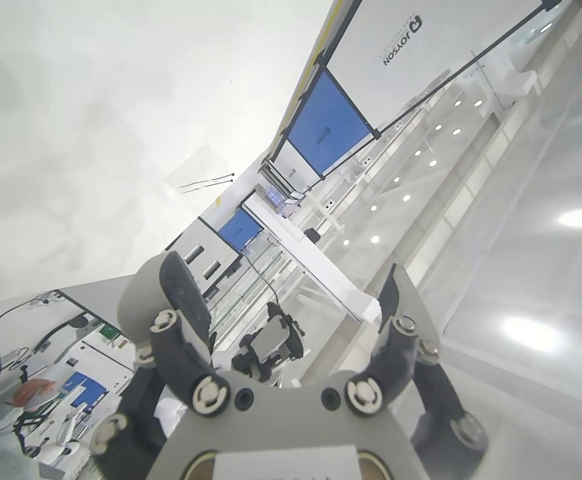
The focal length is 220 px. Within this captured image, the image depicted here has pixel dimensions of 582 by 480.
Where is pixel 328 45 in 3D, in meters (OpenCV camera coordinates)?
(0.371, -2.000, 1.932)

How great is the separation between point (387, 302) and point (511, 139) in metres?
6.557

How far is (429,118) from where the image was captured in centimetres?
504.2

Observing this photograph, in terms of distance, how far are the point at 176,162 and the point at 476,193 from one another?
572.2cm

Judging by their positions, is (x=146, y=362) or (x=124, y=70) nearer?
(x=146, y=362)

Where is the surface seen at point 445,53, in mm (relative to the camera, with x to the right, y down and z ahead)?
(1171, -1511, 1484)

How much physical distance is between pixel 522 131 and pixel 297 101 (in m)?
4.997

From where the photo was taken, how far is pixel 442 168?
4.645 m

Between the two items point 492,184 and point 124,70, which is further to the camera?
point 492,184

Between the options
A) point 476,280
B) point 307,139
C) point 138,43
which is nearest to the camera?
point 138,43

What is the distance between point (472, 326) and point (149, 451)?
14.351 feet

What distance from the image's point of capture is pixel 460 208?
13.613 feet

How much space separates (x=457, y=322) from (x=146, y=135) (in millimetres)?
4451

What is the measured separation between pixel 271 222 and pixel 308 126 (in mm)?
2114

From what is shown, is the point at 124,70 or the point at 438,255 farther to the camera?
the point at 438,255

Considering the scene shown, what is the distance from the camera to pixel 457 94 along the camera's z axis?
4549mm

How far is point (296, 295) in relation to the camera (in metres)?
5.412

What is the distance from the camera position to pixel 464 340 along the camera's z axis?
123.84 inches

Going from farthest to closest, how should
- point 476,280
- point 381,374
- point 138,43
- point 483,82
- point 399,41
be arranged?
1. point 483,82
2. point 476,280
3. point 399,41
4. point 138,43
5. point 381,374

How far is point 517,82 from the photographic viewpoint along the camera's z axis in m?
3.405

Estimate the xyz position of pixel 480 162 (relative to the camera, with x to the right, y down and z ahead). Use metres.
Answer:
(3.912, -1.871, 4.106)

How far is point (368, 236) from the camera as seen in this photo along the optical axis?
522.3 centimetres

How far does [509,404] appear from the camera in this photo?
2.447 meters
